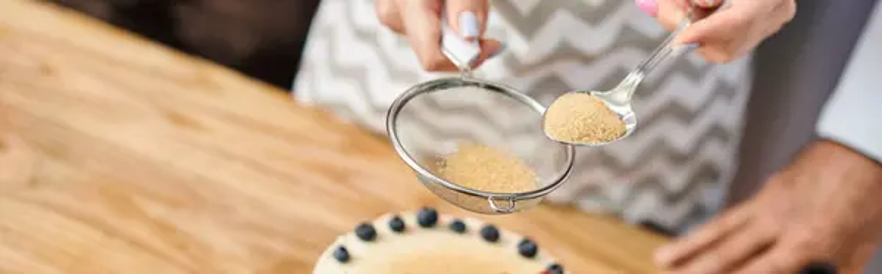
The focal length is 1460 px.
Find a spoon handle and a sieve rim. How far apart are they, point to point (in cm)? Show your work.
Spoon handle: pixel (666, 47), depth ≈ 98.2 cm
Sieve rim: pixel (488, 87), depth ≈ 105.3 cm
Difference across the image ≈ 12.0 cm
Depth difference = 105.3 − 98.2 = 7.1 cm
Total distance = √(difference across the image² + depth difference²) = √(12.0² + 7.1²) = 13.9 cm
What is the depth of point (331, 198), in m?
1.131
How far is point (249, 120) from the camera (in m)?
1.187
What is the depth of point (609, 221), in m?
1.203
